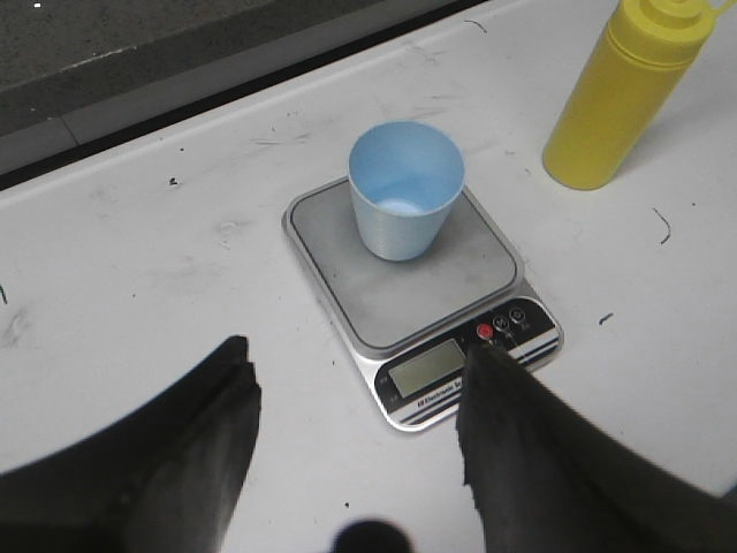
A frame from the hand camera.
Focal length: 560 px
Report the depth value at point x=294, y=177. [cm] Reply in plain English. -> Estimated at 49.5 cm.
Next: point x=536, y=400 or point x=67, y=431, which is closer to the camera? Reply in plain English. -> Closer: point x=536, y=400
What's the z-distance of point x=309, y=346 from the camera (cm)? Reply in plain English. -> Roughly 42.1 cm from the viewpoint.
Camera distance of point x=567, y=237 (cm)? Reply in plain English. -> About 47.5 cm from the camera.
Tell me the distance from the camera to point x=250, y=376. [cm] Reply in plain English. -> The camera is 11.3 cm from point x=250, y=376.
What is the distance between the camera and point x=158, y=372 (cm)? Reply in plain English. -> Close to 40.7 cm.
Tell me the distance between point x=67, y=431 and point x=567, y=237. [cm] Reply in plain English. -> Roughly 40.3 cm in a straight line.
